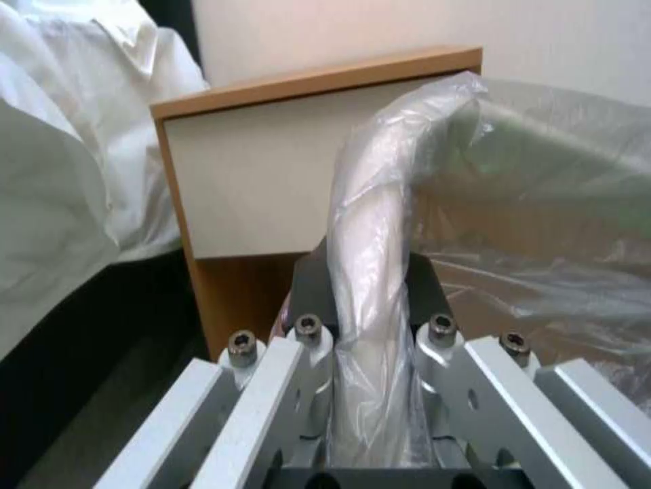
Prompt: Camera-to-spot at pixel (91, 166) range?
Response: ~26.6 cm

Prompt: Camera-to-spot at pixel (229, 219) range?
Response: ~44.7 cm

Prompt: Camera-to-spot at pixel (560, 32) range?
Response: ~59.2 cm

